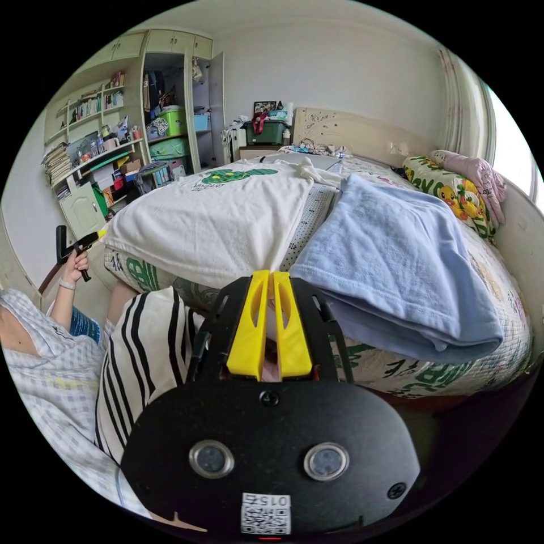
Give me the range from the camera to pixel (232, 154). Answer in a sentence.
Its depth is about 221.9 cm.

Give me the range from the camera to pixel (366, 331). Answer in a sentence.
Its depth is about 19.5 cm.

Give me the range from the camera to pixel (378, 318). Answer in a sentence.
Its depth is about 19.1 cm.

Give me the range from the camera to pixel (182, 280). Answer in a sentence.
Its depth is about 33.7 cm.

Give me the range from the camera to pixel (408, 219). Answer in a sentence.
Its depth is about 23.9 cm.

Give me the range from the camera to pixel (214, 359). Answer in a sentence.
Its depth is about 6.1 cm.

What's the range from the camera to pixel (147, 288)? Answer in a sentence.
It's about 41.6 cm away.

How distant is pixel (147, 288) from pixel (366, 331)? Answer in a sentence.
I get 57.2 cm.

